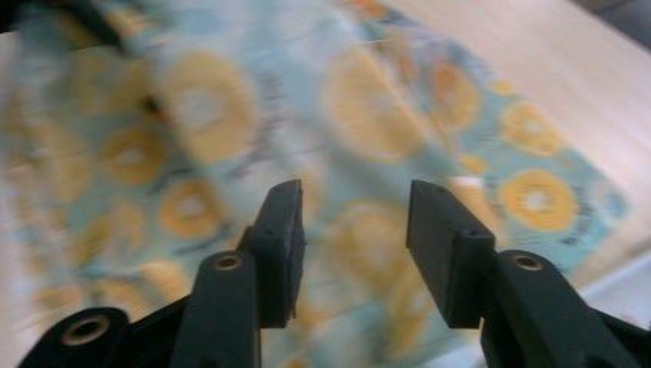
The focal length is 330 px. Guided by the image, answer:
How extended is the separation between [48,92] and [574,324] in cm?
34.9

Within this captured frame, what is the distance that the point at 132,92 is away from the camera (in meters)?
0.26

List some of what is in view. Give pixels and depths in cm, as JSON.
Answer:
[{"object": "blurred cloth", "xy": [231, 115], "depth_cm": 20.8}]

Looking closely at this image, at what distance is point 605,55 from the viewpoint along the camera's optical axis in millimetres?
336

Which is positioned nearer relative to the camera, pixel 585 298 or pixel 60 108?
pixel 585 298

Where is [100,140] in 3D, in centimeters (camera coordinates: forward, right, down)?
(25.1, -17.0, -3.3)

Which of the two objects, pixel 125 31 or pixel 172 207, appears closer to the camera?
pixel 125 31

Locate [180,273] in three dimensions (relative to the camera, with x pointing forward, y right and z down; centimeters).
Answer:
(20.8, -9.0, 5.6)

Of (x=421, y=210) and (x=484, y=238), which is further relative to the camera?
(x=421, y=210)

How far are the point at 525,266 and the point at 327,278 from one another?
137mm

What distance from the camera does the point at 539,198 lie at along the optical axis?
218 millimetres

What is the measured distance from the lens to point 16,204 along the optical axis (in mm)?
226

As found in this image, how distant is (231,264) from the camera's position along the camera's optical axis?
0.07m

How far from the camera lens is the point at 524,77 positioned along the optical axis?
1.032 feet

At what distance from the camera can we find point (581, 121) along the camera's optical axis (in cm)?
28.9

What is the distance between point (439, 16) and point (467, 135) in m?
0.19

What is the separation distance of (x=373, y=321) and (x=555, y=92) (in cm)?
27.5

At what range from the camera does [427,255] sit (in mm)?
85
